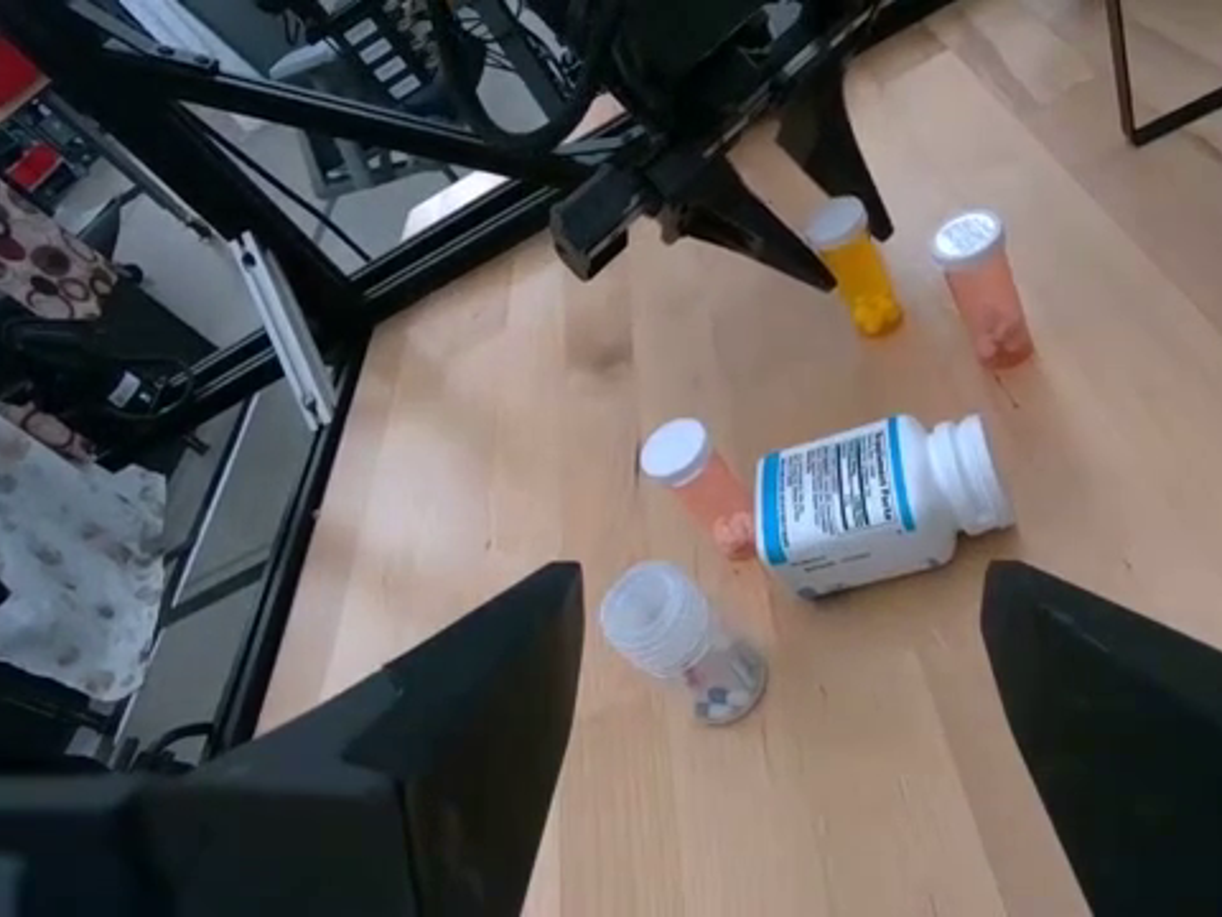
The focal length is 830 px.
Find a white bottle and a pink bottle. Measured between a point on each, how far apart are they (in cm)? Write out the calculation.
White bottle: at (871, 492), depth ≈ 27.4 cm
Pink bottle: at (968, 243), depth ≈ 29.4 cm
Gap across the image ≈ 9.6 cm
Depth gap = 29.4 - 27.4 = 2.0 cm
Straight-line distance = sqrt(gap across the image^2 + depth gap^2) = sqrt(9.6^2 + 2.0^2) = 9.8 cm
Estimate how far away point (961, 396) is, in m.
0.33
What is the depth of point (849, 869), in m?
0.24
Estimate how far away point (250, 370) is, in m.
0.71
